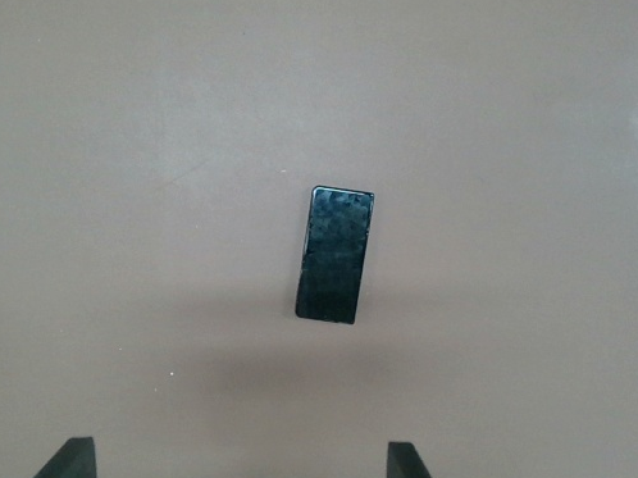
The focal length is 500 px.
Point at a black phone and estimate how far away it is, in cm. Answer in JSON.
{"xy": [340, 219], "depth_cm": 58.0}
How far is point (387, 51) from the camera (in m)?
0.56
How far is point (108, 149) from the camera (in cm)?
56.9
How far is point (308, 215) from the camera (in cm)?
58.5
